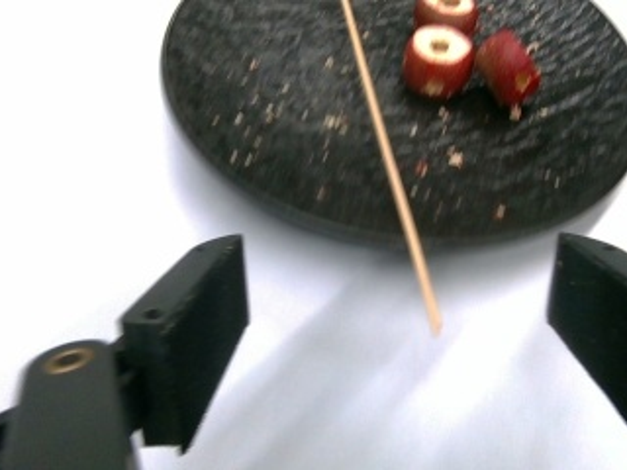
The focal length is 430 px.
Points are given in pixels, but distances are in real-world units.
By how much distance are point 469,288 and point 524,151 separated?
63mm

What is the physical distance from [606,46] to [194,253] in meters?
0.211

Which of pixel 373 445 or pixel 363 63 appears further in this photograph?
pixel 363 63

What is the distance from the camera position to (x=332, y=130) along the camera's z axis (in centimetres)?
17.4

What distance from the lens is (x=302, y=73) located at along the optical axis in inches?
7.48

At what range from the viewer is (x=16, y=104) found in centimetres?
19.8

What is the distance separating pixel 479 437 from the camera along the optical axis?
0.125m

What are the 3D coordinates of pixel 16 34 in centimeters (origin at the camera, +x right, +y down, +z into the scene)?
(-14.6, -9.9, 22.2)

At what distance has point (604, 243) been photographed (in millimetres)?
86

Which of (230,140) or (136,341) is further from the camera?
(230,140)

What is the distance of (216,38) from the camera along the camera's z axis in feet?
0.625

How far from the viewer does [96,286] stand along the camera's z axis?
153 millimetres

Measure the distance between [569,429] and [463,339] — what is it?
0.136ft

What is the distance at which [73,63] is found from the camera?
0.212 meters

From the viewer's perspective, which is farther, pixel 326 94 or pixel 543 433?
pixel 326 94

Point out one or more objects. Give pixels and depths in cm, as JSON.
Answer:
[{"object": "skewer", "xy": [388, 167], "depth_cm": 16.2}, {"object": "plate", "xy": [261, 89], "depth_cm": 18.1}]

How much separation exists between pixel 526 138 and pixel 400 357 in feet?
0.348

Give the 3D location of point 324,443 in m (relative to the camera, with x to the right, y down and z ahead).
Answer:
(0.003, 0.062, 0.126)
